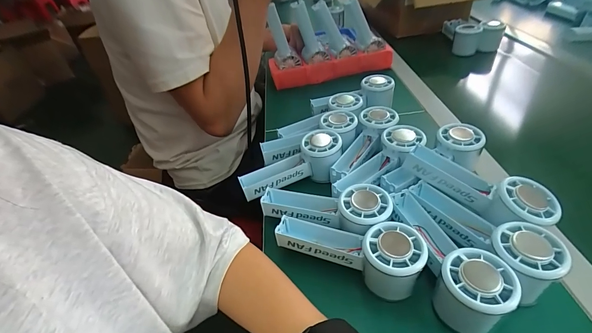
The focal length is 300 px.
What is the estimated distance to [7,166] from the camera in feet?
0.515

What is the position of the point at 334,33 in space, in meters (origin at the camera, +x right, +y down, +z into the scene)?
(0.093, -0.322, 0.724)

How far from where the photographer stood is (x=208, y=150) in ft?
2.114

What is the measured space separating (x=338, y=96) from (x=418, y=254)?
1.020 ft

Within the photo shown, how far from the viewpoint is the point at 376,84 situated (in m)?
0.530

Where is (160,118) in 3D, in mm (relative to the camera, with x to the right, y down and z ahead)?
(-275, -97, 608)

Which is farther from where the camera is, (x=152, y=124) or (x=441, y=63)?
(x=441, y=63)

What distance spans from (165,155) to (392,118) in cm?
46.8

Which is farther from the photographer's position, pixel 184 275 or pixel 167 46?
pixel 167 46

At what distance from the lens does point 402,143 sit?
39.5 cm

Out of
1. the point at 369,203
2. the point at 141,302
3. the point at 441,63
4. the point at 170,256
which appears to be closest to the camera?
the point at 141,302

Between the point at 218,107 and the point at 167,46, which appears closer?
the point at 167,46

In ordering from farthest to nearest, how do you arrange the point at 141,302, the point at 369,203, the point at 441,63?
the point at 441,63 → the point at 369,203 → the point at 141,302

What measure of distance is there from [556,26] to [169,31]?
1.077m

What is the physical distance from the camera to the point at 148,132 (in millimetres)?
630

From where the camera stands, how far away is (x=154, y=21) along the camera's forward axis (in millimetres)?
433

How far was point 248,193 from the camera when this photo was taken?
15.81 inches

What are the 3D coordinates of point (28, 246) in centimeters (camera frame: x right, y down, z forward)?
(-14.4, 4.3, 16.1)

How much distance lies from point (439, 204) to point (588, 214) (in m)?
0.832

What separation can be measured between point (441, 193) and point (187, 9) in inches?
17.68

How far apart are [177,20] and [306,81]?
1.007 ft

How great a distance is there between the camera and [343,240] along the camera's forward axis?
0.324m

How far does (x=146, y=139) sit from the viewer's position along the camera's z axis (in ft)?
2.103
